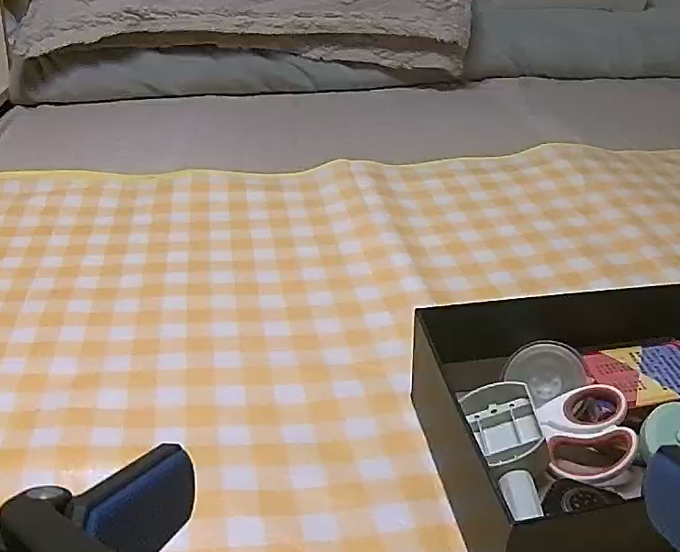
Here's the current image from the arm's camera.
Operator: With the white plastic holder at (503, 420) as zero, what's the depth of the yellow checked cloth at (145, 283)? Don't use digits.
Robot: eighteen centimetres
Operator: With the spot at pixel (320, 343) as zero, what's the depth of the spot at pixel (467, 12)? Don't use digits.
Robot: fifty-one centimetres
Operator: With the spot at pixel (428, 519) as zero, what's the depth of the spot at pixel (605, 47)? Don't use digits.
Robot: seventy-seven centimetres
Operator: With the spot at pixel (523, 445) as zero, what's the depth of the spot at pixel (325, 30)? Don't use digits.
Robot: sixty-five centimetres
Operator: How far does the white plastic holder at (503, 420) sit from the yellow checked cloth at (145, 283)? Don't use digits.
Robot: thirty-two centimetres
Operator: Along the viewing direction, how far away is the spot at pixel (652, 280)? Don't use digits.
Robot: fifty-six centimetres
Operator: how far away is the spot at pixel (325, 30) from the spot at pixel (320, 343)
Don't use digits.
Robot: sixty-six centimetres
